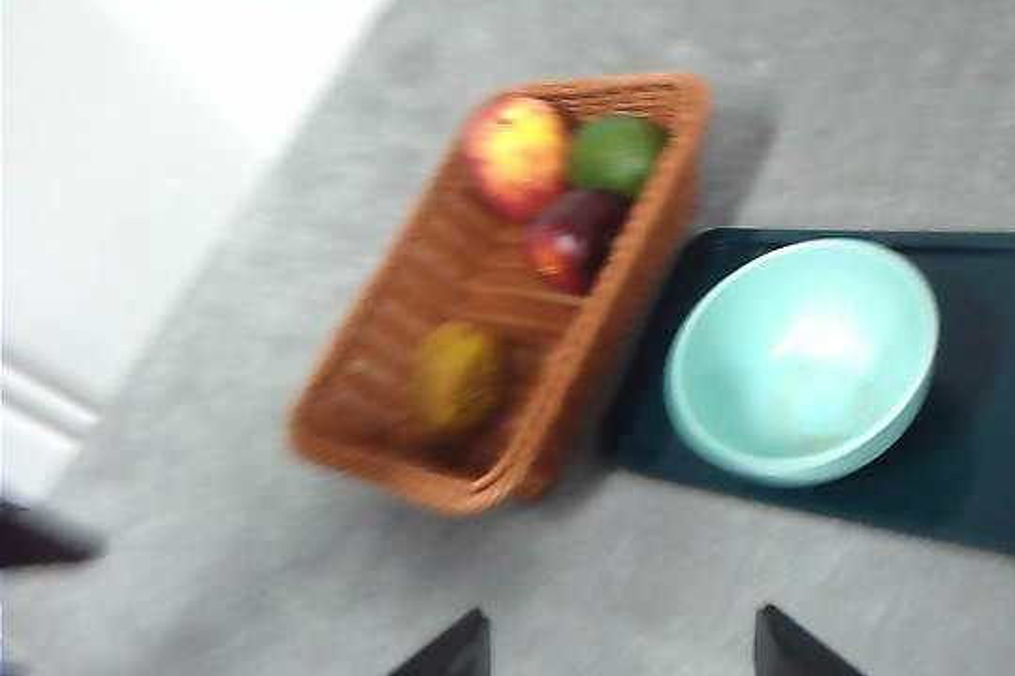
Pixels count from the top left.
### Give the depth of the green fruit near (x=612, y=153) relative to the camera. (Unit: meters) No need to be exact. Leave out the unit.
0.50

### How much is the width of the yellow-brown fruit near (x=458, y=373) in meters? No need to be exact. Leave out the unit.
0.05

